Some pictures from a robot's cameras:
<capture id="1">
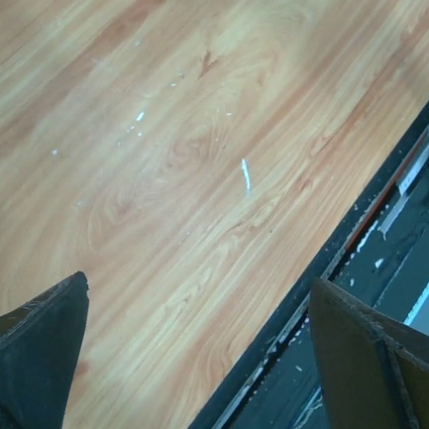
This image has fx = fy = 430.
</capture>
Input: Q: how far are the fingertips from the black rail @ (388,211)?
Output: 38.0 cm.
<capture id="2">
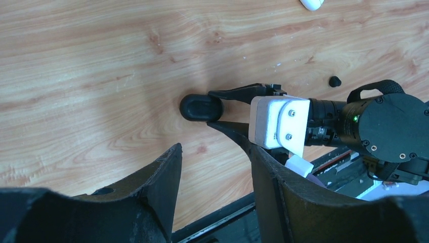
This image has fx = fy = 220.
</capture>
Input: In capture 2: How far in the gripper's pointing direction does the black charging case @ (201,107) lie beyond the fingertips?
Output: 13.2 cm.
